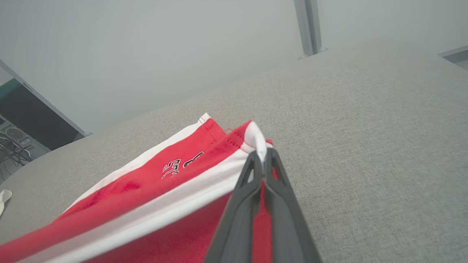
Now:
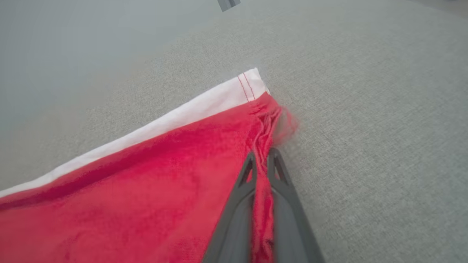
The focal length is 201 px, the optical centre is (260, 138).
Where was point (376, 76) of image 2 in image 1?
[452, 185]
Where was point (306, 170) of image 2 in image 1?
[368, 259]
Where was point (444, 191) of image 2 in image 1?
out of view
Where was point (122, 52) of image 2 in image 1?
[209, 69]
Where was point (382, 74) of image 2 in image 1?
[458, 184]
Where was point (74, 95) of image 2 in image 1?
[175, 111]
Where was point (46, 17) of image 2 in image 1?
[160, 33]
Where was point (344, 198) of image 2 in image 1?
out of view
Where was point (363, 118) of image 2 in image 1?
[431, 226]
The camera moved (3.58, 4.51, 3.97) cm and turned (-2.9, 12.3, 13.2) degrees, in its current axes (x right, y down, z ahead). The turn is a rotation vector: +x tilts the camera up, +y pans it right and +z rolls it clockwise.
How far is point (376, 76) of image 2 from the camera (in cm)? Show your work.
Same point in image 1: (452, 185)
Lens distortion: too large to triangulate
Estimated depth ≈ 15.5 cm
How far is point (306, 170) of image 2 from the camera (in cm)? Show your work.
Same point in image 1: (368, 259)
Lens distortion: small
Corrected for the turn = (368, 259) rotated by (2.9, -12.3, -13.2) degrees = (336, 215)
Shift in y = 215 − 170 = 45 px
Pixels from centre = 215 − 138 = 77 px
Depth = (focal length × move down − pixels from centre × move ahead) / shift = (201 × 4.51 − 77 × 3.97) / 45 = (906.51 − 305.69) / 45 = 600.82 / 45 = 13.4 cm
